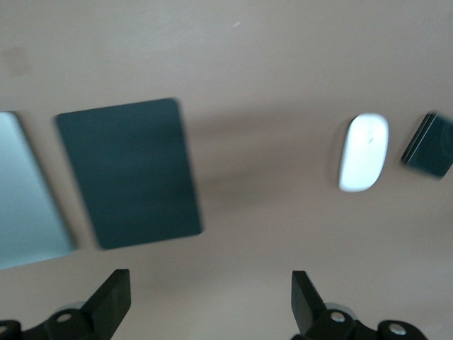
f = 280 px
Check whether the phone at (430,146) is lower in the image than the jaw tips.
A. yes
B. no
B
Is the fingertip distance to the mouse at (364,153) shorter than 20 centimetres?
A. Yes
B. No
B
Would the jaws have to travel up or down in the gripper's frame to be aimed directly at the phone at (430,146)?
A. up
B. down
A
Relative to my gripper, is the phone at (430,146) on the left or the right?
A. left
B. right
B
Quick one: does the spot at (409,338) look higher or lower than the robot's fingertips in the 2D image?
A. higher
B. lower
B
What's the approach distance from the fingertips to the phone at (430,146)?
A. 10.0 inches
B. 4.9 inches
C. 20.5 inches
A
